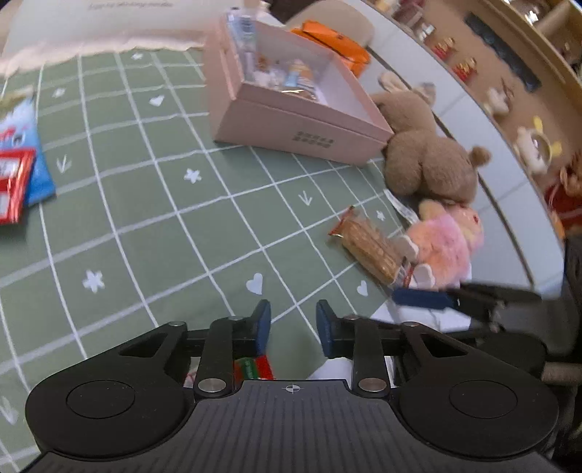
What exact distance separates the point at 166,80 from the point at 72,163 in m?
0.15

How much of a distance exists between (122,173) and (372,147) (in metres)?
0.27

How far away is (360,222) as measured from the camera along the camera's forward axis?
25.4cm

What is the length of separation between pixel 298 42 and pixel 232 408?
1.415 ft

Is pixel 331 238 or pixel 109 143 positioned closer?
pixel 109 143

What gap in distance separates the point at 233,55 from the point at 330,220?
0.18m

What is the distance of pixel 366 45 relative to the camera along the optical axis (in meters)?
1.01

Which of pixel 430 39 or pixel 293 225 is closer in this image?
pixel 293 225

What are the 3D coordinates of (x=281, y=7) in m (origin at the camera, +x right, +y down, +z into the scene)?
(-0.067, -1.501, 1.268)

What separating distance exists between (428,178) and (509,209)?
2.889 ft

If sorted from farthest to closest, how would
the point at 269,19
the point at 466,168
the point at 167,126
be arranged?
the point at 269,19
the point at 466,168
the point at 167,126

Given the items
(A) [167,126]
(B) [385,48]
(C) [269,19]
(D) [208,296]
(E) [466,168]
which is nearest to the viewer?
(D) [208,296]

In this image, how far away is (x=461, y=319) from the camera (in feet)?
1.01

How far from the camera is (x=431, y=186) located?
12.45 inches

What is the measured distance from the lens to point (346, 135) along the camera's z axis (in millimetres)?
275

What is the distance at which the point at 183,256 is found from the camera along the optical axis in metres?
0.17

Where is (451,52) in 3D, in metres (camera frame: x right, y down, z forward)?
(0.804, -0.947, 0.942)

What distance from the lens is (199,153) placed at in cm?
21.8

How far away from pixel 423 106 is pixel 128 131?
1.340 feet

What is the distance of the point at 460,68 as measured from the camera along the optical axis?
932 mm

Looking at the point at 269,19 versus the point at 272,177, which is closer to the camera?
the point at 272,177

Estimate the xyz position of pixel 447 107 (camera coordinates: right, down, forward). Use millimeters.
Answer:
(642, -552, 894)

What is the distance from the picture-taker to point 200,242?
0.18 meters
